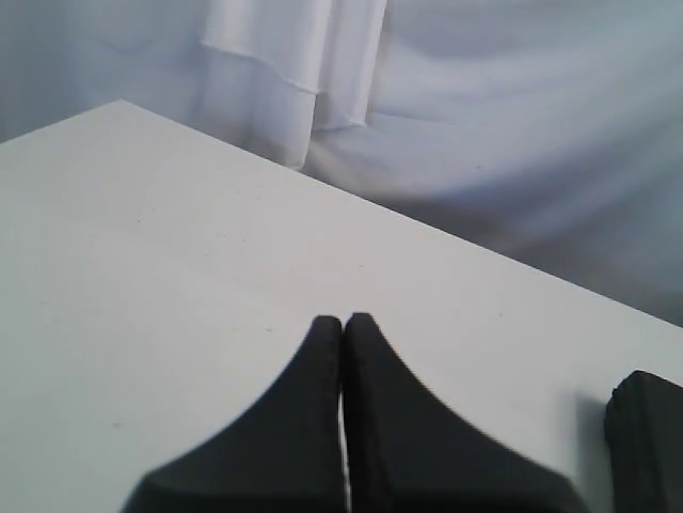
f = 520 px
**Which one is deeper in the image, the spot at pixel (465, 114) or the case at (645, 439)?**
the spot at pixel (465, 114)

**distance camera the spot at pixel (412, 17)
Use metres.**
about 0.77 metres

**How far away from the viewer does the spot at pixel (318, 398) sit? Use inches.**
about 3 inches

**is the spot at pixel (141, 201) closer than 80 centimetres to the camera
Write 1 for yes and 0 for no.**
1

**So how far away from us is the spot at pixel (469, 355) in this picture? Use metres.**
about 0.51 metres

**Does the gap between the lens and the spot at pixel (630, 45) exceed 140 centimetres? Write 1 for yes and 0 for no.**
0

